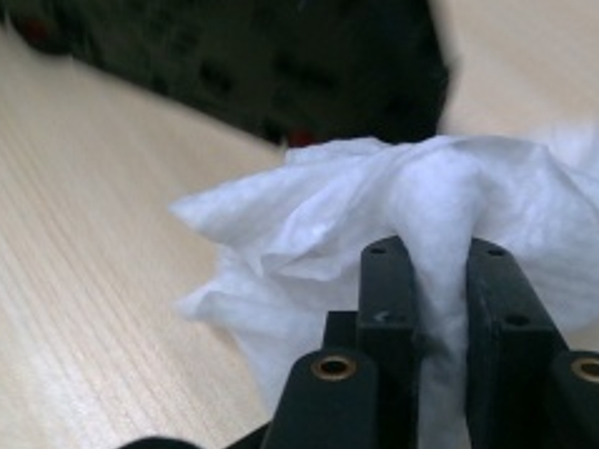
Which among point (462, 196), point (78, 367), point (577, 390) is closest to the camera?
point (577, 390)

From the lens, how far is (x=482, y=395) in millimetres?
71

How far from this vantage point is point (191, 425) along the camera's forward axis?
11.4 centimetres

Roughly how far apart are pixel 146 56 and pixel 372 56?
0.06 m

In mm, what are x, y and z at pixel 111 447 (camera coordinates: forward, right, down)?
(114, -37, 45)

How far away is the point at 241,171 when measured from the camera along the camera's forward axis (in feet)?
0.47

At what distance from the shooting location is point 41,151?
0.15m

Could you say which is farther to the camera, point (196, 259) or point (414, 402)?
point (196, 259)

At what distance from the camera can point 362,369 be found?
65 mm

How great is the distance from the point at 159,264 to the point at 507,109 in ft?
0.33

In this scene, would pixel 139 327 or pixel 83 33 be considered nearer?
pixel 139 327

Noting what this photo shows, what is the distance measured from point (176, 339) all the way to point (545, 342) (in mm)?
82

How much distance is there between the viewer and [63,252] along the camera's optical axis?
138 mm

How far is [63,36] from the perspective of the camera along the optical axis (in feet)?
0.51

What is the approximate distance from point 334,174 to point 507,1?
4.13 inches

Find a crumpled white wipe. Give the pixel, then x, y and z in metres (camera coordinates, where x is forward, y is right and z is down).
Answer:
(550,209), at (0.098, 0.048, -0.003)

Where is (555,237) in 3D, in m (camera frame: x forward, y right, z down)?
(0.096, 0.048, 0.002)

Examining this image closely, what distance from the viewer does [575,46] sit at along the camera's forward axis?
0.509ft
